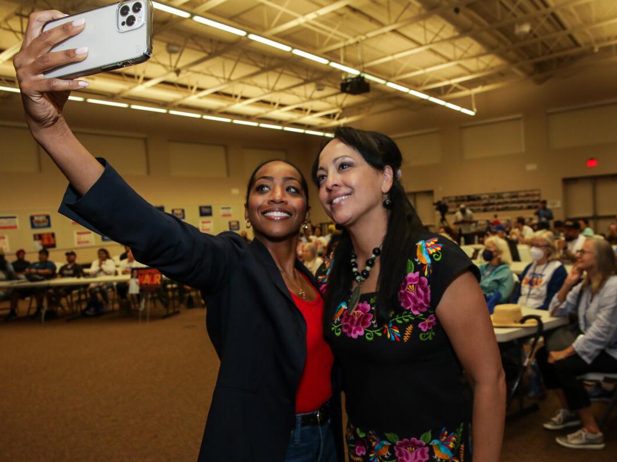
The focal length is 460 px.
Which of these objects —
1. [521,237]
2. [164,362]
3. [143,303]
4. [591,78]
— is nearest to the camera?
[164,362]

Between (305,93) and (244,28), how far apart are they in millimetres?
7302

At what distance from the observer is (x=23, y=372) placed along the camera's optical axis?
5.34m

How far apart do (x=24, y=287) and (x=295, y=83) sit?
358 inches

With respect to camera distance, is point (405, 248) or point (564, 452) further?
point (564, 452)

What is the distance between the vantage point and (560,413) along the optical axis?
3510mm

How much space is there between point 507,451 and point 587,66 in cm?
1505

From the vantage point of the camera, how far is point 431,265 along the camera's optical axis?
1245mm

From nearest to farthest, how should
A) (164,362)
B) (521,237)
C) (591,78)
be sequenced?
(164,362) < (521,237) < (591,78)

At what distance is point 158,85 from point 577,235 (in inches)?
451

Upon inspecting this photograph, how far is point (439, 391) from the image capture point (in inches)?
49.3

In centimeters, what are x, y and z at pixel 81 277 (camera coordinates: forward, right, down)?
(945, -471, 97)

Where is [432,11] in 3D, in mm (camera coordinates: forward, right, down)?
(8747, 2326, -4115)

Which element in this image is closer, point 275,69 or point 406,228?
point 406,228

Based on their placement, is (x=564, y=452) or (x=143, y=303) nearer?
(x=564, y=452)

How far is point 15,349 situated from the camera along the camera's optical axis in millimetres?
6503

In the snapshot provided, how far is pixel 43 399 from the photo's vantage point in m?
4.42

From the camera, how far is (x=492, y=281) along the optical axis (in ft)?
15.9

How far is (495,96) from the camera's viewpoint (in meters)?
16.4

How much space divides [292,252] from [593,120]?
1654 cm

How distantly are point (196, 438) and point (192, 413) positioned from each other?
1.55 feet

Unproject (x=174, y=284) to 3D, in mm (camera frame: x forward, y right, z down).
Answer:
(9939, -2915, 1174)

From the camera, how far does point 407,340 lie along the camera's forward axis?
124cm
